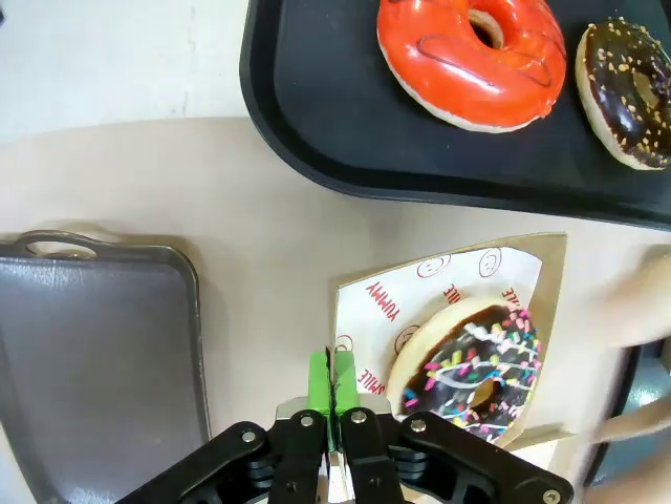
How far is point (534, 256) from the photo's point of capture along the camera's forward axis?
0.17 meters

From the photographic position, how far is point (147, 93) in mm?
280

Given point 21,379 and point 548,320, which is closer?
point 548,320

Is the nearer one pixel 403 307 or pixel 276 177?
pixel 403 307

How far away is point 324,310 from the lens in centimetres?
32.2

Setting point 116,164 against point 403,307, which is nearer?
point 403,307

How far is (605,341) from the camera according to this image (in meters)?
0.36

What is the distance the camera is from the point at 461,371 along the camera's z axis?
151 millimetres

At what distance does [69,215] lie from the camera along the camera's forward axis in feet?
0.95

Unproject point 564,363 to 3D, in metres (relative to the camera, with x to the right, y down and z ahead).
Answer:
(0.253, 0.117, 0.355)

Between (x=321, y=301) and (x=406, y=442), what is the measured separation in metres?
0.23

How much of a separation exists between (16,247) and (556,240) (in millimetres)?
429

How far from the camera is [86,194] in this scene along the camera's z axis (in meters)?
0.29

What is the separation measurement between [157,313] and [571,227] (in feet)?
1.32

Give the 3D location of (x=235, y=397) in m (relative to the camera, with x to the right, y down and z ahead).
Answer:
(-0.093, 0.130, 0.328)

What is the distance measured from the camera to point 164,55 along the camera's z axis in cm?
27.6

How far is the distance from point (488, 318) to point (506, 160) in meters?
0.20

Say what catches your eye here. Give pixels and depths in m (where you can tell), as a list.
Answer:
- box [553, 305]
- sprinkled donut [474, 363]: 0.152 m
